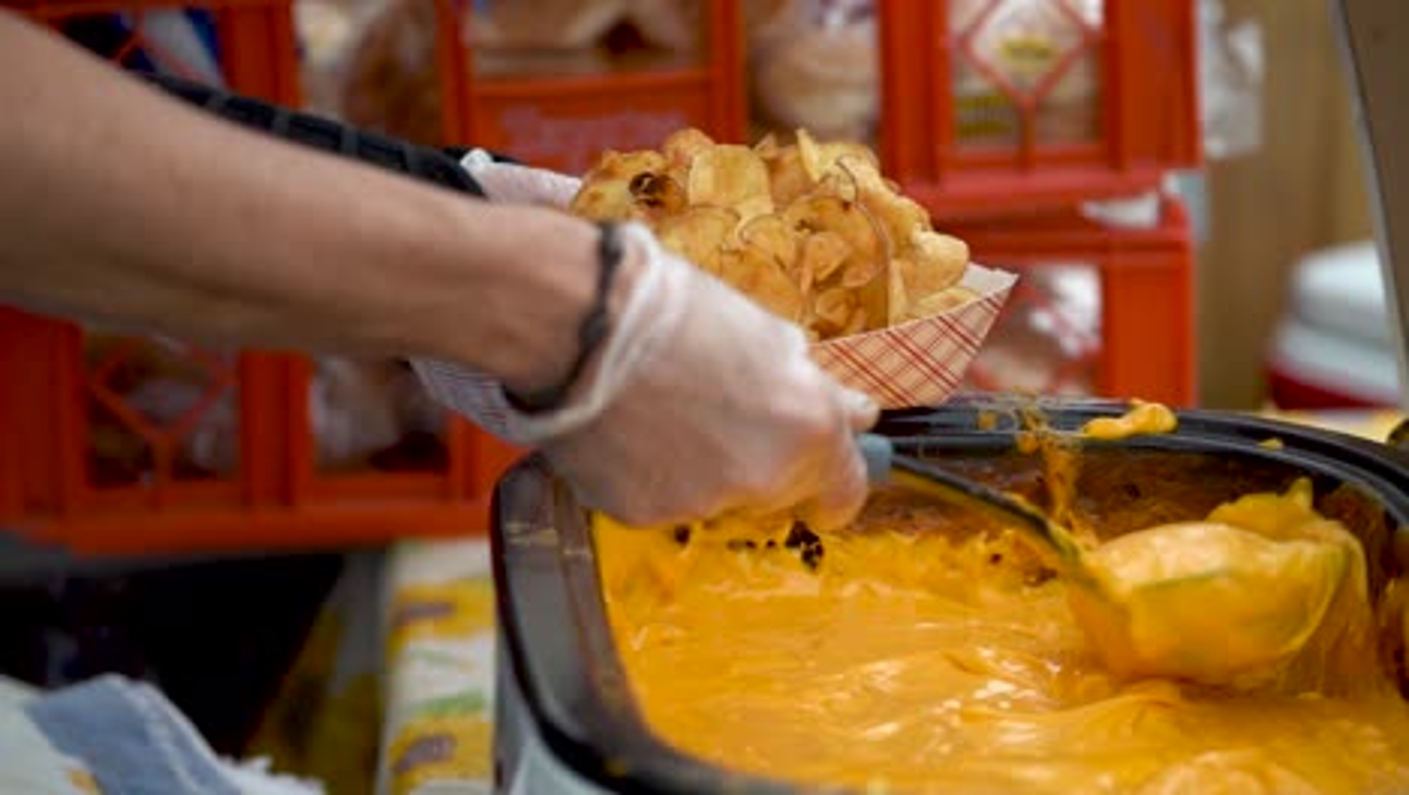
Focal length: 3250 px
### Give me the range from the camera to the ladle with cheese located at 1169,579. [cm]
Close to 124.4 cm.

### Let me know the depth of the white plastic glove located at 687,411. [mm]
1128 mm, roughly.

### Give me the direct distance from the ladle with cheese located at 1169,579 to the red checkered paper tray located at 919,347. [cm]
It comes to 16.8 cm.

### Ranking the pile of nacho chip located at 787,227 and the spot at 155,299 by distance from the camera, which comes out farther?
I think the pile of nacho chip located at 787,227.

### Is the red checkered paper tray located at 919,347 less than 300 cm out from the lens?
Yep.

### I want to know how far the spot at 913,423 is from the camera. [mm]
About 1391 mm.

